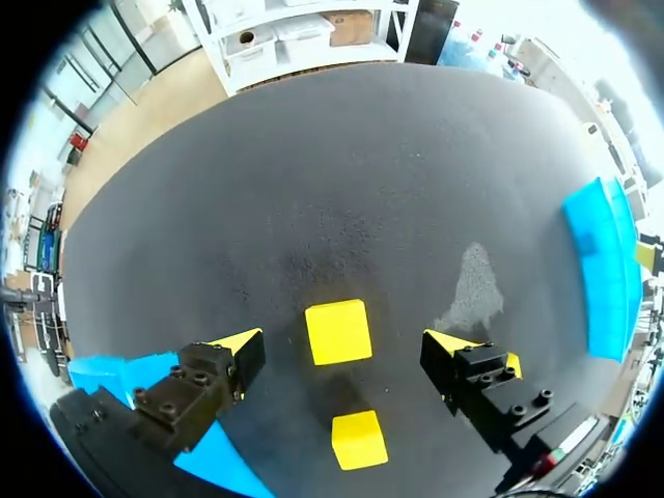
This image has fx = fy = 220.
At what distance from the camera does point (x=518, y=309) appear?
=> Around 13.5cm.
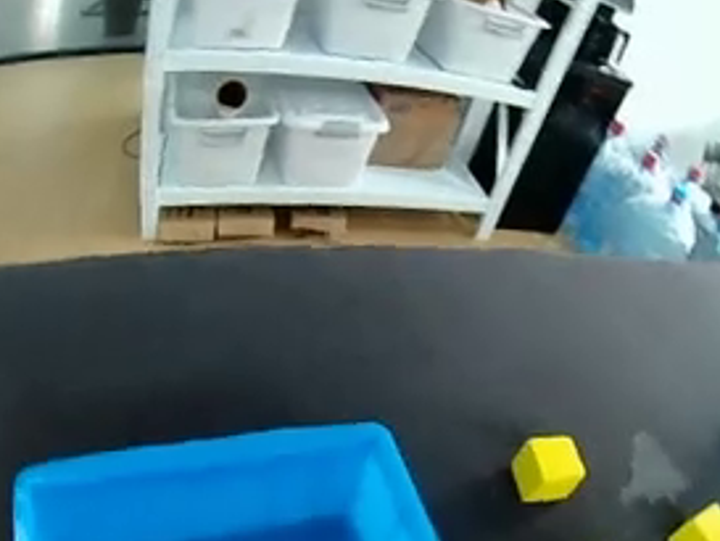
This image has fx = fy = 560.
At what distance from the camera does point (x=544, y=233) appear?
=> Around 199.5cm.
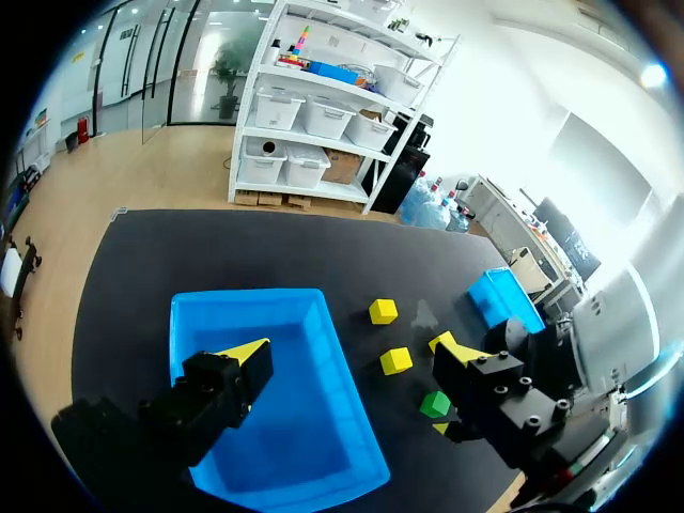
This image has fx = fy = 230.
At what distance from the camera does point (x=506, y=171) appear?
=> Around 278.5cm.
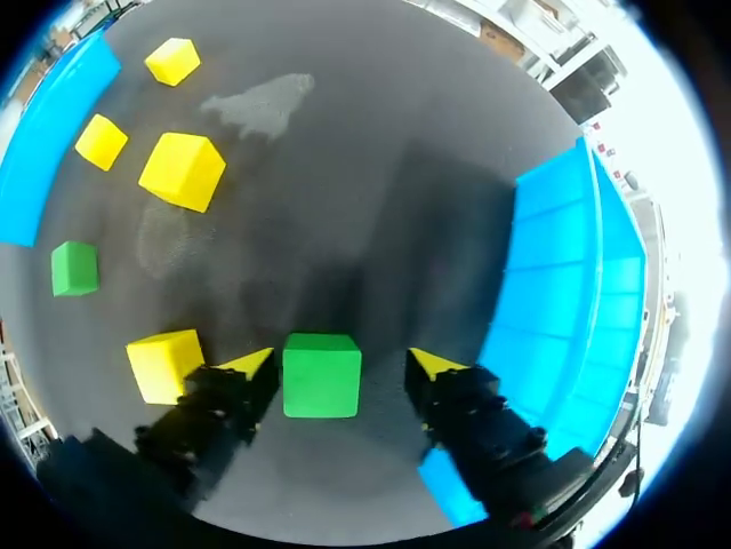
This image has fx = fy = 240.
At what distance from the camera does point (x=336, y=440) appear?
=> Around 10.9cm.
